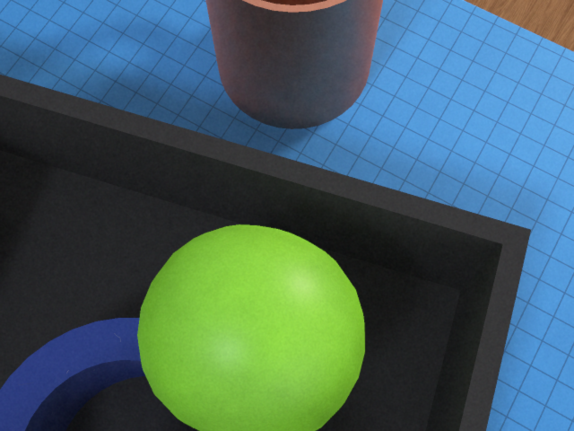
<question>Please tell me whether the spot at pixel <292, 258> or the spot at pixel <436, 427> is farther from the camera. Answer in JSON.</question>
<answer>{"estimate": "spot at pixel <436, 427>"}</answer>
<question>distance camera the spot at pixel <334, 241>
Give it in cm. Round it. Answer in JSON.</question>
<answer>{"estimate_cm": 33}</answer>
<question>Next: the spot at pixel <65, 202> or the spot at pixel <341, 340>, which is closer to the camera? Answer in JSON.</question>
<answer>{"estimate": "spot at pixel <341, 340>"}</answer>
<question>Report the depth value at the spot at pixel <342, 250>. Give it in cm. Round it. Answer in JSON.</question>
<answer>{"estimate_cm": 34}</answer>
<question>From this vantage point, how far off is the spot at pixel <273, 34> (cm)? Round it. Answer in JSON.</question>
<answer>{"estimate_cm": 29}</answer>
